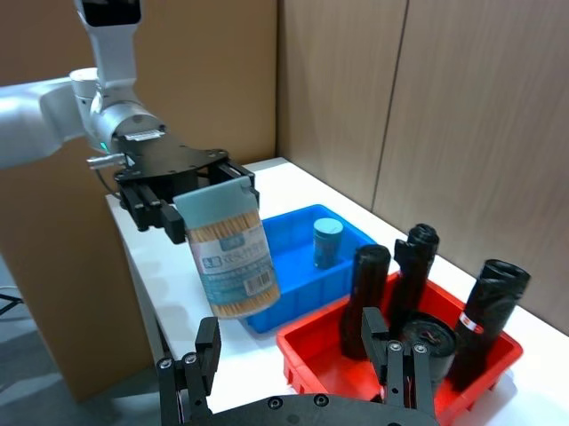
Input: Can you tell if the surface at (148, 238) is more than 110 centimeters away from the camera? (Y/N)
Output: N.
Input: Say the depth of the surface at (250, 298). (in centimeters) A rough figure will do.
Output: 21
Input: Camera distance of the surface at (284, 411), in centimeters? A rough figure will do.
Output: 11
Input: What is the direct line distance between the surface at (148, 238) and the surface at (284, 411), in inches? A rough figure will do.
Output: 25
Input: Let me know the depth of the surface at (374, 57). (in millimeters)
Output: 670
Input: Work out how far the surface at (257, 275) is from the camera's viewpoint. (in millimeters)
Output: 210
